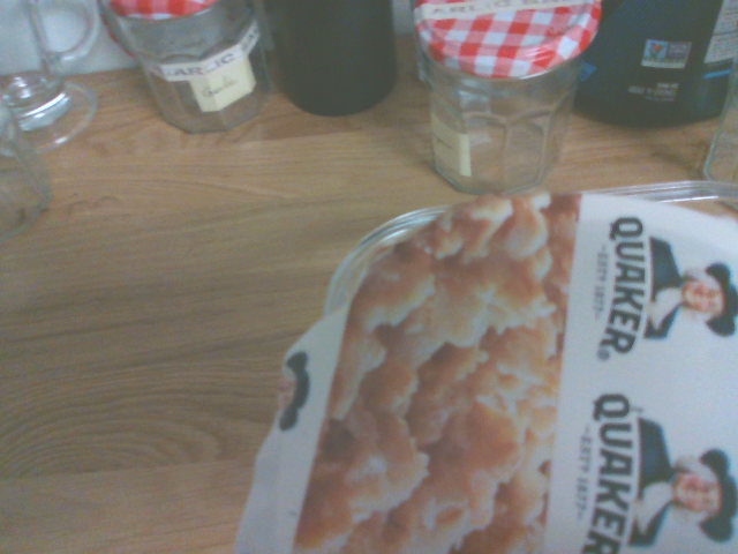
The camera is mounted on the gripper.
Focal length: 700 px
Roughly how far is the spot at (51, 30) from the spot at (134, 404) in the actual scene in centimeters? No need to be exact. Around 26 cm, point to point.
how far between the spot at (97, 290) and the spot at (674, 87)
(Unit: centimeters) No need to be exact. That's roughly 32 cm.
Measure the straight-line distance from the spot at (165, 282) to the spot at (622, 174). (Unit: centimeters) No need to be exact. roughly 25 cm
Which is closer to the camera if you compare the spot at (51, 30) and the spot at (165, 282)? Going with the spot at (165, 282).
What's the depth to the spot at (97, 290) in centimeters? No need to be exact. The camera is 37 cm from the spot at (97, 290).
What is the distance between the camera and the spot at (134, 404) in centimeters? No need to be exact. The depth is 33 cm.
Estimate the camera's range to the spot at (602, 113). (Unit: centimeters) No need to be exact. Its depth is about 40 cm.
